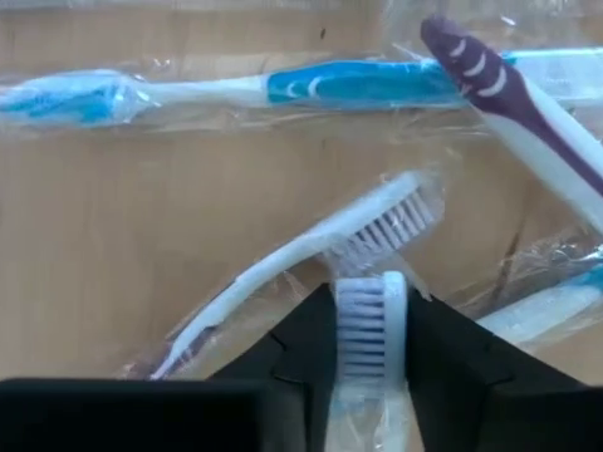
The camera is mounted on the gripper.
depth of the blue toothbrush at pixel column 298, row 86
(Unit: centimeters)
10.2cm.

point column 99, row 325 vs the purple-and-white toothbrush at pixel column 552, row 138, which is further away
Point column 99, row 325.

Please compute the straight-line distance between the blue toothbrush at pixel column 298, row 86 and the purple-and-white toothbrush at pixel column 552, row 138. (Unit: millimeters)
60mm.

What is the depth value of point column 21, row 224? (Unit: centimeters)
12.0cm.

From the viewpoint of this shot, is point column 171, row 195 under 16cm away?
Yes.

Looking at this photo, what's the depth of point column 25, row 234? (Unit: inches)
4.7in.

